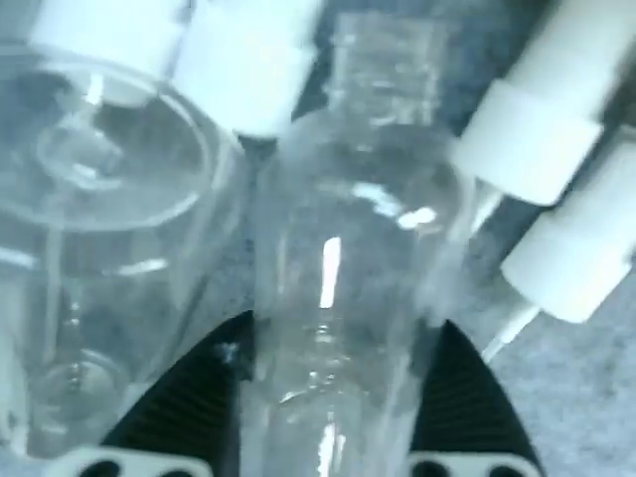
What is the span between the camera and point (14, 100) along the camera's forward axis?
95 millimetres

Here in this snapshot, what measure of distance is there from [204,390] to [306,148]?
5.3 cm

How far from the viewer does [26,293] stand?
0.12m

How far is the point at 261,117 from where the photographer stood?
0.09 meters

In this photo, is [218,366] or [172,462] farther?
[218,366]

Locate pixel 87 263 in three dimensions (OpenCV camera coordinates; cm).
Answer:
(-6.2, 0.6, 11.7)

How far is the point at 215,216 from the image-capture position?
11.0 centimetres

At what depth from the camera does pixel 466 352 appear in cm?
10.5

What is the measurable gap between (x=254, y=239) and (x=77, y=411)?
0.09 meters

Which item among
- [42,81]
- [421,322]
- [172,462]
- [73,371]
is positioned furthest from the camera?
[73,371]

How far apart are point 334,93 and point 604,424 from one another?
140 mm

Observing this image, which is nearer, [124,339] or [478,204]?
[478,204]

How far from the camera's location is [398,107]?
0.305 ft

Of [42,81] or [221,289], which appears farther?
[221,289]

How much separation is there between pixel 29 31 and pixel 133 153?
30 mm

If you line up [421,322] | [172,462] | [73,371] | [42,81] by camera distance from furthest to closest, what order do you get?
1. [73,371]
2. [421,322]
3. [42,81]
4. [172,462]

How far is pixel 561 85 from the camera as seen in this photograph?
3.38 inches

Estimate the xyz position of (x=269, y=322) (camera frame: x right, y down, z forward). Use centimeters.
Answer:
(-1.5, 2.1, 11.3)

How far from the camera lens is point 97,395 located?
0.14 meters

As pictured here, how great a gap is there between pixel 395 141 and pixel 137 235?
6.7 centimetres

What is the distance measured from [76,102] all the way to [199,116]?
26 mm

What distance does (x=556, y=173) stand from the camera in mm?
90

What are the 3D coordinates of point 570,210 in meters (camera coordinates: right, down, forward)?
(0.052, -0.006, 0.097)
